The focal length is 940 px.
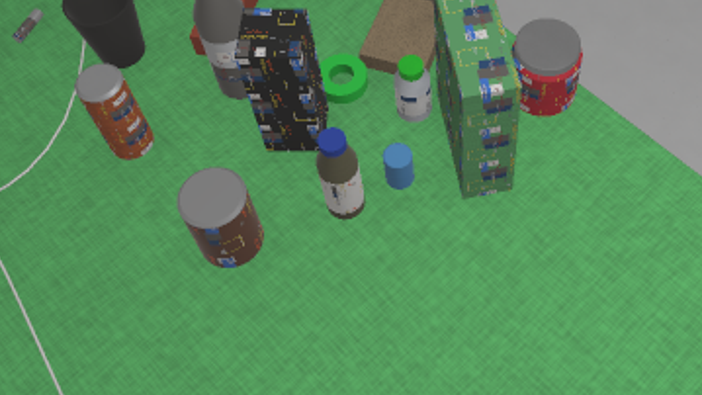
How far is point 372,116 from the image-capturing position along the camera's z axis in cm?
117.8

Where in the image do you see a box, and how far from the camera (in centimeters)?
(399, 34), 120.0 centimeters

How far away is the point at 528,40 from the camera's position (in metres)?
1.087

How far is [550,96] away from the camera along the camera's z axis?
110.7 cm

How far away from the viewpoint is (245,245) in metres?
1.064

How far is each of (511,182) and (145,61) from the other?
509 millimetres

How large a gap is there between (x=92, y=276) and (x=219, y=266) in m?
0.145

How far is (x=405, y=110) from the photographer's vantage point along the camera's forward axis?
1.147 m

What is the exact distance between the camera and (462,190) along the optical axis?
1.092 meters

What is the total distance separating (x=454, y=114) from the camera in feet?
3.350

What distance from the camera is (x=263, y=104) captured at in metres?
1.076

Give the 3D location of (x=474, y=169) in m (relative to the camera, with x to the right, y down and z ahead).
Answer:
(0.139, -0.032, 1.050)

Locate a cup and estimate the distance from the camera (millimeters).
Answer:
(98,6), 1231 millimeters

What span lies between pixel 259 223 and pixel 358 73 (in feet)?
0.793

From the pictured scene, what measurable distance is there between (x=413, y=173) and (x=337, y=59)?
0.635ft

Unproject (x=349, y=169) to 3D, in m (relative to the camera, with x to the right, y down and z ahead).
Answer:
(-0.002, -0.031, 1.024)

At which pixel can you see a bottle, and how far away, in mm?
(413, 90), 1109 mm
